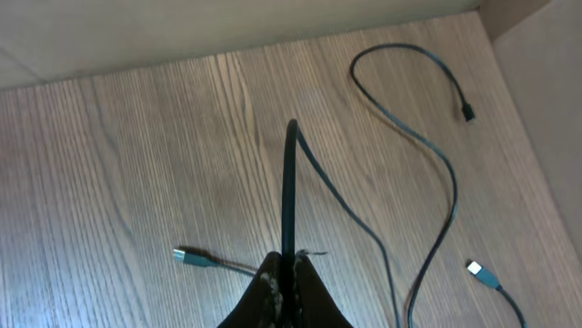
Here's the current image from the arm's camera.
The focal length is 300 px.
[request] What distance separates the surface at (34, 40) from the surface at (130, 156)?
[reply] 0.133 m.
[request] What's the straight distance from the surface at (393, 169) over to the surface at (230, 84)?
[reply] 0.231 m.
[request] Would you say the surface at (230, 84) sits under 0.56 m away from the camera? Yes or no?
[reply] Yes.
[request] Relative to the camera, is the surface at (22, 282) farther off than the surface at (525, 97)? Yes or no?
[reply] No.
